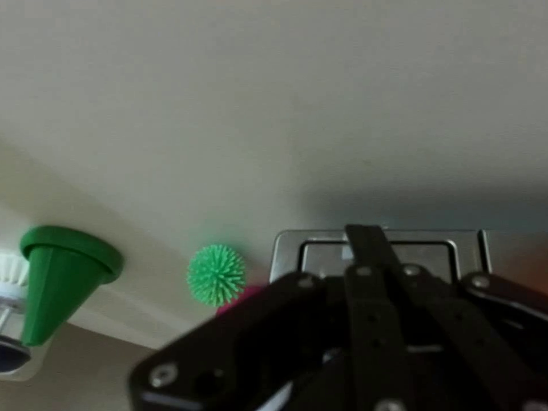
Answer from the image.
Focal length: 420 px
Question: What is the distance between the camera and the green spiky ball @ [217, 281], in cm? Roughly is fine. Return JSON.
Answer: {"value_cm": 26}

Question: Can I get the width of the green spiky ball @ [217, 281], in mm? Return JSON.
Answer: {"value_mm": 36}

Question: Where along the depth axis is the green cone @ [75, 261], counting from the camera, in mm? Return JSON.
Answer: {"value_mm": 286}

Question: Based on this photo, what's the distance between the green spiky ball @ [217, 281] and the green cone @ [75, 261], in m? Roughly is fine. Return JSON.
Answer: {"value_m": 0.11}

